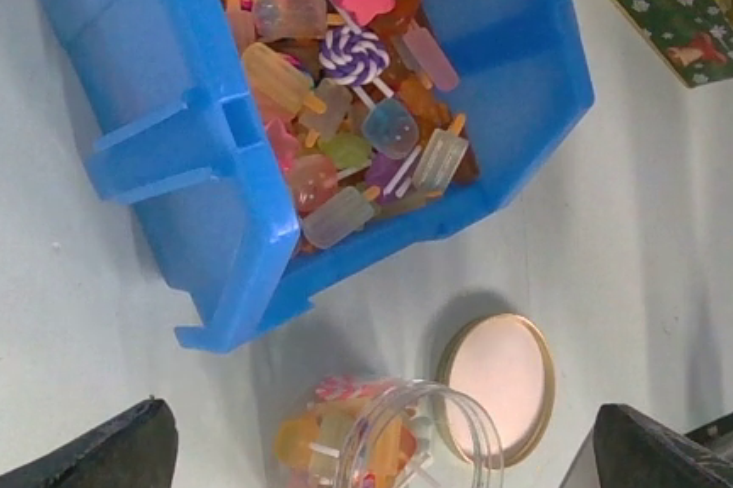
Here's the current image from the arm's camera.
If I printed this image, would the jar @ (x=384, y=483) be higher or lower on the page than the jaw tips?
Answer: Lower
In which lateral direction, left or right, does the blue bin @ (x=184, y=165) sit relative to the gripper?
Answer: Left
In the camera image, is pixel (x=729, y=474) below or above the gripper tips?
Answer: Below
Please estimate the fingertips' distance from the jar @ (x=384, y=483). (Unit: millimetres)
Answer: 169 mm
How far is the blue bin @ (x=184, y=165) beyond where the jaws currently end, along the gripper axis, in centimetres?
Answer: 8 cm
